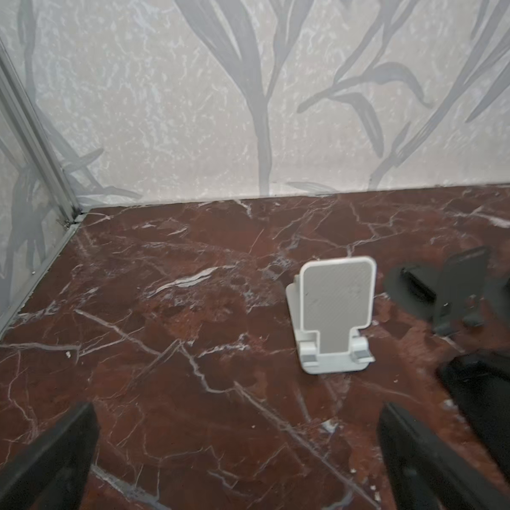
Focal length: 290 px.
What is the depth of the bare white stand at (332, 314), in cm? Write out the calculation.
True span ~ 10.8 cm
Edges: (329, 259), (337, 372)
Apparent span = sqrt((337 - 329)**2 + (372 - 259)**2) = 113 px
Distance from the camera = focal length * true span / apparent span = 290 * 10.8 / 113 = 27.7 cm
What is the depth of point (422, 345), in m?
0.295
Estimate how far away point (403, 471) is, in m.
0.082
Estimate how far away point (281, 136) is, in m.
0.495
